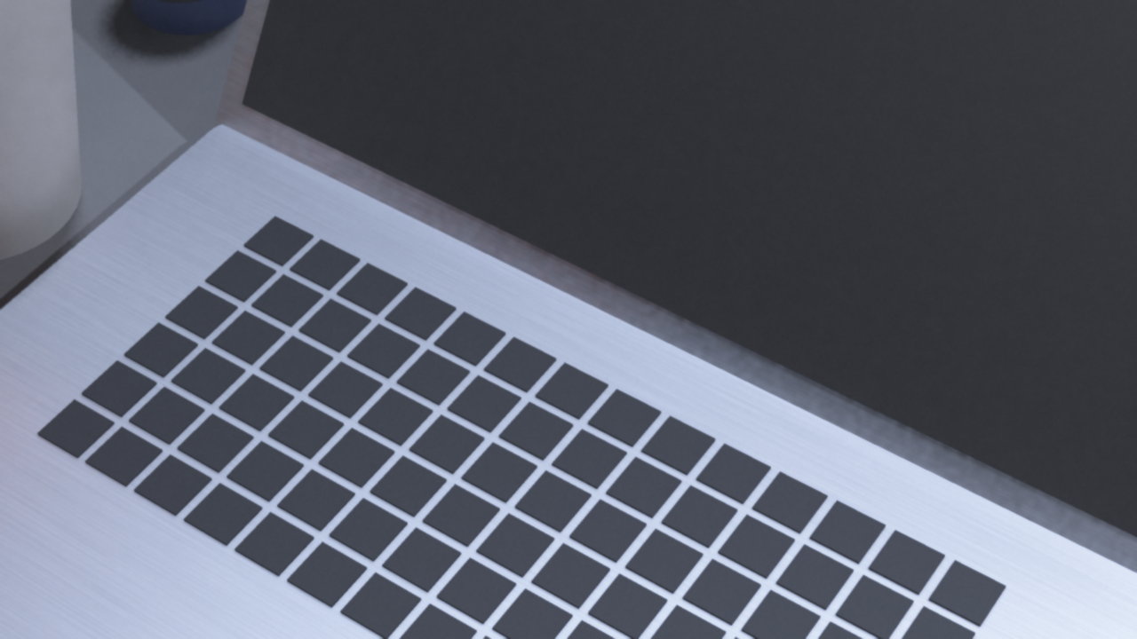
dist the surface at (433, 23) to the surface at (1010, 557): 0.246 meters
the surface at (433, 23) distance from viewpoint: 0.678 meters
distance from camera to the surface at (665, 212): 0.650 meters
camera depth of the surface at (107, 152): 0.733 meters
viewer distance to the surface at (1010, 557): 0.602 meters
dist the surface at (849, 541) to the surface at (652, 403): 0.076 meters
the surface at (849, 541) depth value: 0.604 meters
